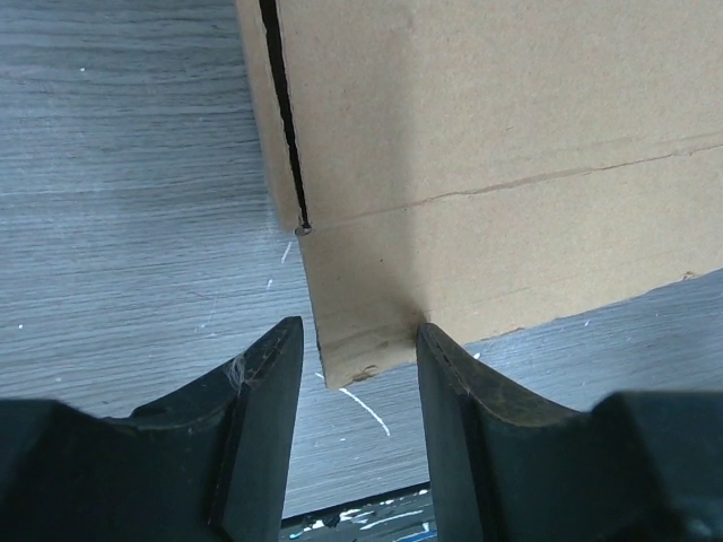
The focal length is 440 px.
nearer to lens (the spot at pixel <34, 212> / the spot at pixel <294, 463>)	The spot at pixel <34, 212>
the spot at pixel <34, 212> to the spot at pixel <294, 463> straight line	19.0 cm
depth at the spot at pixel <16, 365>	18.0 cm
